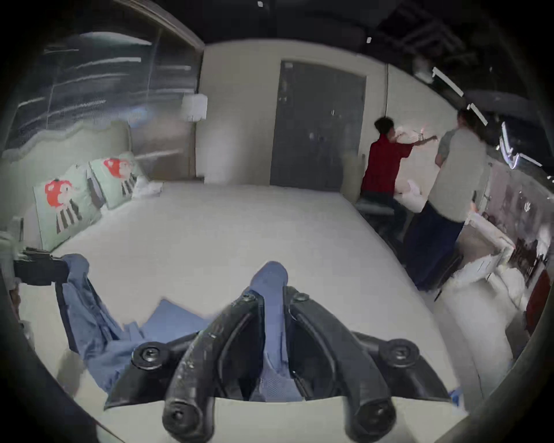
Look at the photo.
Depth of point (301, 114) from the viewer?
2.19 m
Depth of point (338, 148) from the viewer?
2.40 m
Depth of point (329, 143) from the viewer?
2.38 m
